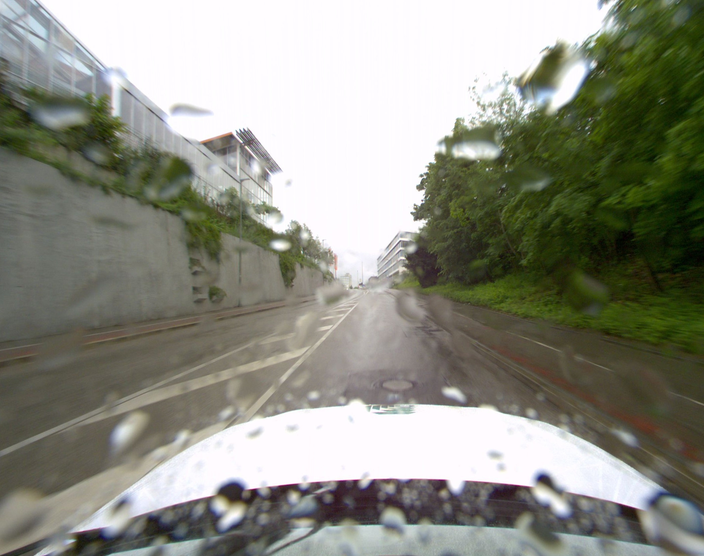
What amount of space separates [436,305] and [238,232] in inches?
600

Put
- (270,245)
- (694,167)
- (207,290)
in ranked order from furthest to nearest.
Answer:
(270,245)
(207,290)
(694,167)

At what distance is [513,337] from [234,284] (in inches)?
695

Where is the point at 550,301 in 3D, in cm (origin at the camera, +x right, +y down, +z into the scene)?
(760, 88, 1165)

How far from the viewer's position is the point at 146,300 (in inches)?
550

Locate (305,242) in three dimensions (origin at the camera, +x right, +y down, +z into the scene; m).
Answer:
(-6.26, -4.88, 46.23)

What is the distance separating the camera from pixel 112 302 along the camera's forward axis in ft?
40.7

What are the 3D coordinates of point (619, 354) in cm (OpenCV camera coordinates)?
(478, 135, 531)

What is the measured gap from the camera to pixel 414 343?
808 cm

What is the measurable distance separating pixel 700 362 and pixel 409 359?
15.2ft

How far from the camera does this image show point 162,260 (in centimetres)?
1515

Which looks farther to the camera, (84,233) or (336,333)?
(84,233)

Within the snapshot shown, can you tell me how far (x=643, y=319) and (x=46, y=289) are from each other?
50.2 feet

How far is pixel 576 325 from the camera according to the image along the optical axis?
26.6ft

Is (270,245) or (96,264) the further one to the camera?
(270,245)

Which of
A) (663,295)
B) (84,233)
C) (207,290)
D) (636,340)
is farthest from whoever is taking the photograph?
(207,290)

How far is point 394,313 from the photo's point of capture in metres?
16.0

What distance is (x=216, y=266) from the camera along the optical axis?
1948 centimetres

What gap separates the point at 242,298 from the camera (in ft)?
70.7

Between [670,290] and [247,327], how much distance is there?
12827mm

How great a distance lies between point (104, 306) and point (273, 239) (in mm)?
20774

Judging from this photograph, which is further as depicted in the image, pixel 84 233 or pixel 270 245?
pixel 270 245

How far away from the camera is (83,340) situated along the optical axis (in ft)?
31.0
